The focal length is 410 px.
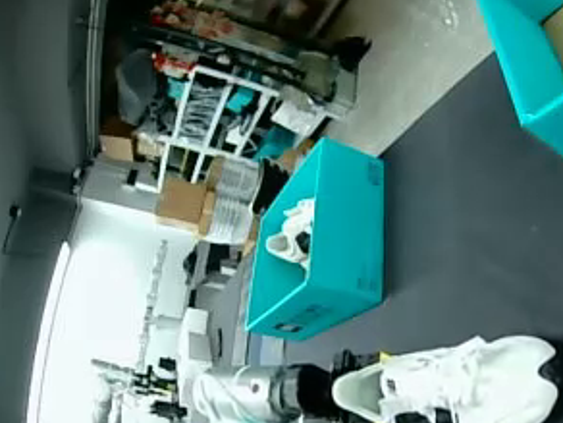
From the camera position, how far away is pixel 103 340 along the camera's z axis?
425.9 cm

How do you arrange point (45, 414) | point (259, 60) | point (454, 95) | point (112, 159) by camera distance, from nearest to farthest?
point (454, 95)
point (259, 60)
point (45, 414)
point (112, 159)

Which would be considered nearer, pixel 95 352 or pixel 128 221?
pixel 95 352

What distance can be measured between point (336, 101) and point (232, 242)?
4.823 ft

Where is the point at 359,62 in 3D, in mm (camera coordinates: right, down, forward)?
(683, -1443, 3663)

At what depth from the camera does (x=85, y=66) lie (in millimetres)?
3991

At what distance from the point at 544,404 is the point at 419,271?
323 mm

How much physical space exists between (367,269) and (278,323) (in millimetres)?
255

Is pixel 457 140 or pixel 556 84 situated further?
pixel 457 140

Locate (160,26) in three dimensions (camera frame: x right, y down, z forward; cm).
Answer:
(-107.0, -160.1, 311.9)

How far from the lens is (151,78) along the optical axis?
11.164 ft

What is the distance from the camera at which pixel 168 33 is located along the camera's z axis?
3136mm

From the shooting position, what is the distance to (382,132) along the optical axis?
8.858ft

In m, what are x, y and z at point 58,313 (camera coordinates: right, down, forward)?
(-2.737, 1.063, 4.265)

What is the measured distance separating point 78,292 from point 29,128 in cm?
208.2

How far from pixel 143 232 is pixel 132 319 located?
112.6 centimetres

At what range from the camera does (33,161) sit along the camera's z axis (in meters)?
4.709

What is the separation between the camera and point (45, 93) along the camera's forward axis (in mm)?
3778

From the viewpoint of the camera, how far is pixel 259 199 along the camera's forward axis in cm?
186.6

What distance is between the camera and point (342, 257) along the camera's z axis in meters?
0.654

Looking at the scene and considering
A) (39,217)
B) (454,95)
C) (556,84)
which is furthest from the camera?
(39,217)

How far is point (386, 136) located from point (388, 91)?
0.428 m
